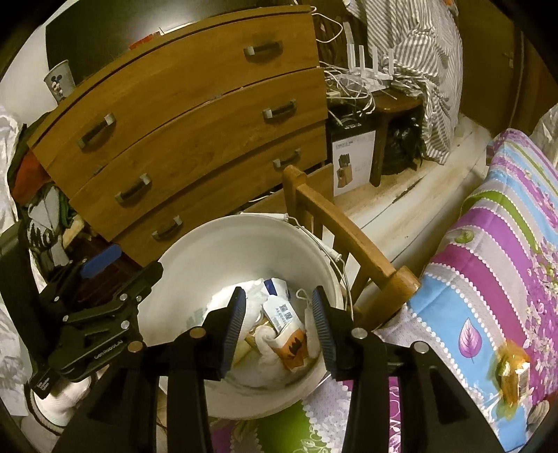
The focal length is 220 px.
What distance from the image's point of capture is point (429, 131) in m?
0.734

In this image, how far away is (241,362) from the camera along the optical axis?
1.113ft

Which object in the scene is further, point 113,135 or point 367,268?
point 113,135

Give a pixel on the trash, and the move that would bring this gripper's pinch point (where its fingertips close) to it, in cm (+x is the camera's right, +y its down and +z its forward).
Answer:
(279, 324), offset (-0.2, 10.3, 20.4)

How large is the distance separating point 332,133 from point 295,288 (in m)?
0.600

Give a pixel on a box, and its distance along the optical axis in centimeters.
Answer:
(352, 160), 83.0 centimeters

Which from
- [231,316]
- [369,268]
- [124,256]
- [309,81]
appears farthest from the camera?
[124,256]

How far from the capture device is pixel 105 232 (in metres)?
0.456

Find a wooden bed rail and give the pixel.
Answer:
[348,240]

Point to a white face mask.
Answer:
(309, 315)

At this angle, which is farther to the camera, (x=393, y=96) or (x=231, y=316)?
(x=393, y=96)

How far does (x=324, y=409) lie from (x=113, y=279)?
2.660 feet

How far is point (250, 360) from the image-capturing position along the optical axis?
0.339 m

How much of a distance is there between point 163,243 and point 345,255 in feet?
1.892

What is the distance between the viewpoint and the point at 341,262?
0.877 ft

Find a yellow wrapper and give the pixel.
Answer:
(511, 373)

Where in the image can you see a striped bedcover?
(495, 261)

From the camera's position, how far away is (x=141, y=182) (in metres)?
0.435

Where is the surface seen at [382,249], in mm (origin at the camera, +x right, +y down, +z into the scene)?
(409, 43, 788)

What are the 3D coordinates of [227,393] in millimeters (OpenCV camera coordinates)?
(-75, 224, 245)

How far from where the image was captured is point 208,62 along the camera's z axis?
13.43 inches

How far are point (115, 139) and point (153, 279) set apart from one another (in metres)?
0.415

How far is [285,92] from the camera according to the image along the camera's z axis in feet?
1.598
